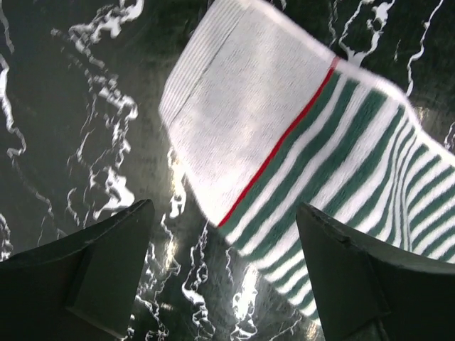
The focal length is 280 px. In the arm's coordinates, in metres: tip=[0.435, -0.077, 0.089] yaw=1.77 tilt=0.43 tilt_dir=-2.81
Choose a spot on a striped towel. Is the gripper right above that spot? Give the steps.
Striped towel: at (277, 124)
Going straight down, the gripper lands at: (231, 160)
Offset right in the picture ≈ 0.032 m
Offset up in the picture ≈ 0.028 m
Picture right, in the arm's axes = (cos(yaw), sin(yaw)) = (cos(1.77), sin(1.77)) = (-0.198, 0.980)
Picture up, in the arm's axes = (-sin(yaw), cos(yaw)) = (-0.980, -0.198)
Move = offset right · picture right + offset up · picture up = 0.032 · (-0.198, 0.980) + 0.028 · (-0.980, -0.198) = (-0.034, 0.026) m
New position = tip + move = (0.435, -0.077) + (-0.034, 0.026) = (0.401, -0.051) m
Length of the move = √((-0.034)² + 0.026²) = 0.043 m
Lined up (within 0.02 m)? 0.043 ≥ 0.02, so no
